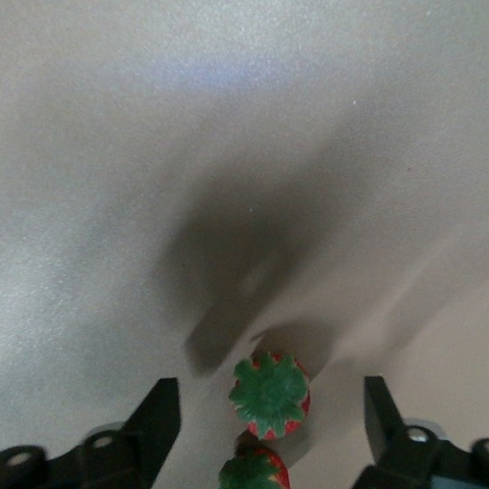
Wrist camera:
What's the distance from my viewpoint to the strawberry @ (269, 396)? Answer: About 14.5 cm
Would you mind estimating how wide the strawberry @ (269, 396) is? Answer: About 2.9 cm
